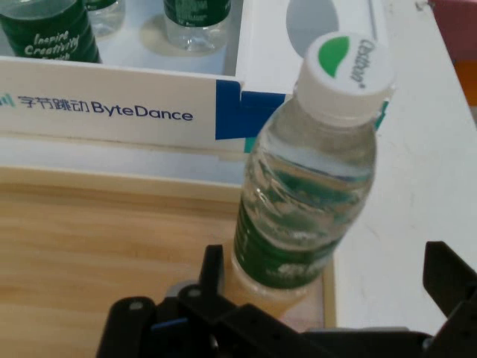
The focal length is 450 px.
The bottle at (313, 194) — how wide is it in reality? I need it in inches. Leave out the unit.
2.2
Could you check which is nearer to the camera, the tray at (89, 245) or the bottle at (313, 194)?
bottle
